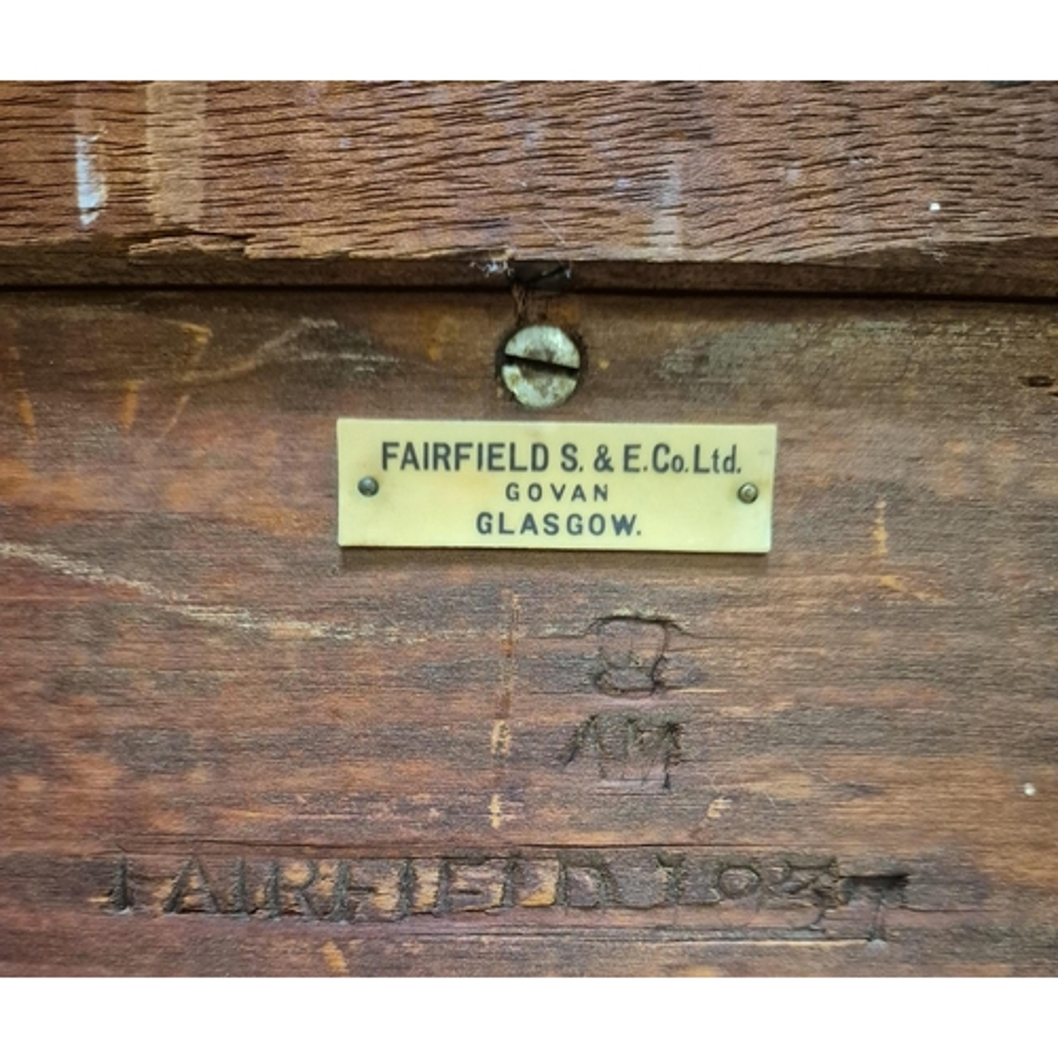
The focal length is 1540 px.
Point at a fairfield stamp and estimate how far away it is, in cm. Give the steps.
Pixel: (517, 887)
Edge pixels: (111, 887), (898, 894)
Span in pixels = √((898 - 111)² + (894 - 887)²) = 787 px
Actual span ≈ 9.4 cm
Depth = focal length × actual span / span in pixels = 1540 × 9.4 / 787 = 18.4 cm
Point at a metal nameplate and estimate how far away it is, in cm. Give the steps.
Pixel: (555, 487)
Edge pixels: (339, 483), (771, 487)
Span in pixels = √((771 - 339)² + (487 - 483)²) = 432 px
Actual span ≈ 5.0 cm
Depth = focal length × actual span / span in pixels = 1540 × 5.0 / 432 = 17.8 cm
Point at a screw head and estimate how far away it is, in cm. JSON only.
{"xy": [540, 367], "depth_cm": 17.5}
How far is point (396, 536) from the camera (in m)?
0.18
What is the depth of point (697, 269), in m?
0.17
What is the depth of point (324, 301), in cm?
17.5
